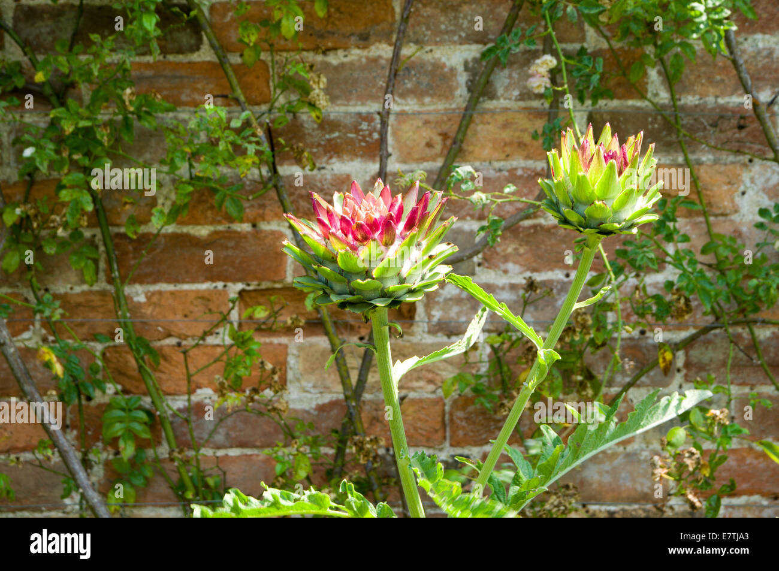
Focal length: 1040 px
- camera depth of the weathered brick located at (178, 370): 1.3 m
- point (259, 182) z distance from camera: 1.3 m
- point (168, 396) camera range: 1.3 m
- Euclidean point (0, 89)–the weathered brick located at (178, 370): 0.4 m
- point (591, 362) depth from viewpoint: 1.3 m
